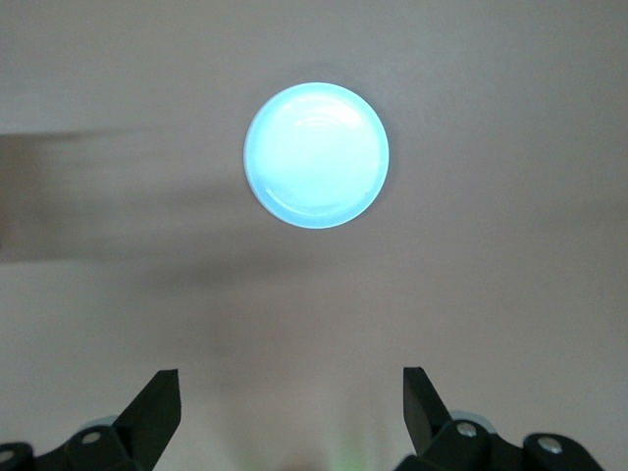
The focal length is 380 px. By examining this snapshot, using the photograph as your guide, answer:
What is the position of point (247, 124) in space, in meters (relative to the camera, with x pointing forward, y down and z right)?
(0.493, -0.147, -0.089)

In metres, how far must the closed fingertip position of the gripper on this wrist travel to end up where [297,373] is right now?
0.45

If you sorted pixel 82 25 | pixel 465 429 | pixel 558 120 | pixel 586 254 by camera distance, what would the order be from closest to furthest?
1. pixel 465 429
2. pixel 82 25
3. pixel 558 120
4. pixel 586 254

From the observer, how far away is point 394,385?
23.69 inches

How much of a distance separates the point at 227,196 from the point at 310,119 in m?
0.15

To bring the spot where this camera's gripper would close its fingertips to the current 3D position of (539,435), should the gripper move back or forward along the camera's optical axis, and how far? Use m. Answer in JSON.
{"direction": "back", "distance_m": 0.065}

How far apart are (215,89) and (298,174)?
0.15 m

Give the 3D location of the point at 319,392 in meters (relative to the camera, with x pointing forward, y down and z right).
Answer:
(0.601, 0.248, 0.005)

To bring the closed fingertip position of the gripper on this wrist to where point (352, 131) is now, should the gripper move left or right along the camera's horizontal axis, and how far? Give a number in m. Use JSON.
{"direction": "right", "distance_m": 0.058}

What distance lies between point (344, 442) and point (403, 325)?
0.23 metres

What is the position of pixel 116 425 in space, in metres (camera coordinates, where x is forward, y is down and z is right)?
(0.114, 0.057, -0.060)

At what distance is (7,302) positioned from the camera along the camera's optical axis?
0.55 m

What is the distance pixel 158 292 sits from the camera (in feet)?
1.80

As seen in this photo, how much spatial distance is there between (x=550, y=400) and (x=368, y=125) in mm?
538

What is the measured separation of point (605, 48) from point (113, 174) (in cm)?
65.9

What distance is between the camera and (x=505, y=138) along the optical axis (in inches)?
19.96

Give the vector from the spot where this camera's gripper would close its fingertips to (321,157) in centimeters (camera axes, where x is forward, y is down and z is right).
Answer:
(34.2, -16.6, 1.7)

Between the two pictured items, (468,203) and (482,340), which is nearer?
(468,203)

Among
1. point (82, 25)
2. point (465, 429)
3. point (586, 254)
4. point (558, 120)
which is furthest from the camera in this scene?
point (586, 254)

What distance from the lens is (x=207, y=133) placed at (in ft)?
1.62

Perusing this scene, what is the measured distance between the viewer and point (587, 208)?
0.54 metres

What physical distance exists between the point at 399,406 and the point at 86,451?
0.59 meters

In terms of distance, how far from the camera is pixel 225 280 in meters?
0.55

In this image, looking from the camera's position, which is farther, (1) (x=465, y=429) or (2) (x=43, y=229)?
(2) (x=43, y=229)

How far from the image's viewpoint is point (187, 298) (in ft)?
1.81

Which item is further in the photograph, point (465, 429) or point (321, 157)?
point (321, 157)

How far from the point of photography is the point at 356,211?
51.9cm
